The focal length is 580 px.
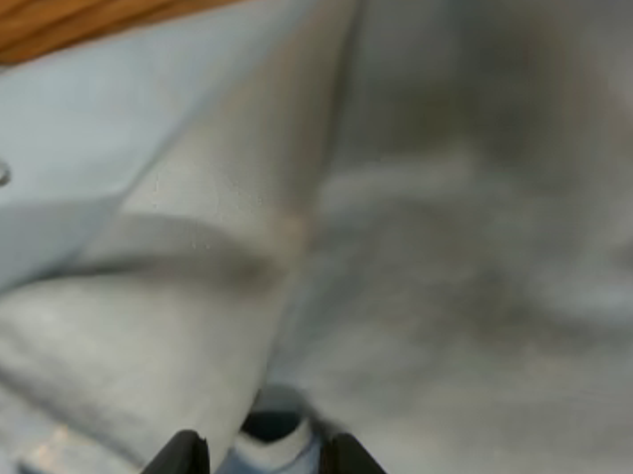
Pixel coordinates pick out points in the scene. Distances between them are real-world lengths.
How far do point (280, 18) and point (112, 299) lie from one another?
0.280 feet

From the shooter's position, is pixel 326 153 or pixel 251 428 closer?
pixel 326 153

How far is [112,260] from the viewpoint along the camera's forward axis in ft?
0.52

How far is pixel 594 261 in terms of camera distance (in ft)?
0.46

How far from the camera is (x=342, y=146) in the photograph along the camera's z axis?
0.475 ft

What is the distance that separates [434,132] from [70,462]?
13.8 centimetres

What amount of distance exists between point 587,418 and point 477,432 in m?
0.03

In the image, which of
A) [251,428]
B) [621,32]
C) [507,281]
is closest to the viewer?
[621,32]

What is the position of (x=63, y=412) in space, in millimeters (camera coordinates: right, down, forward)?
(-73, 51, 159)

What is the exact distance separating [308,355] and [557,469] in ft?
0.23

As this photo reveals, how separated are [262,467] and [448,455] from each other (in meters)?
0.05

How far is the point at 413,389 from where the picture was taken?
0.513 ft

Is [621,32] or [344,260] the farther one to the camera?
[344,260]

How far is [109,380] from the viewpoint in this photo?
0.16 meters

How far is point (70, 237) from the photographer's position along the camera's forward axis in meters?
0.17

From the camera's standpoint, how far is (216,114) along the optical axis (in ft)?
0.48

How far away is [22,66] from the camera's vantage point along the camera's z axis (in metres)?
0.15

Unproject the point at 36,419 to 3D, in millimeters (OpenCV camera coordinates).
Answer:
(-82, 54, 161)

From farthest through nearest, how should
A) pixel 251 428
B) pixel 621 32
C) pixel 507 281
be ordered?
pixel 251 428
pixel 507 281
pixel 621 32

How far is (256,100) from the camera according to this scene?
143mm

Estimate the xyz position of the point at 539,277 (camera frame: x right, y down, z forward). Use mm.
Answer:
(53, 10, 143)

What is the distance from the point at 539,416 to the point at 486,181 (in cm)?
6.3
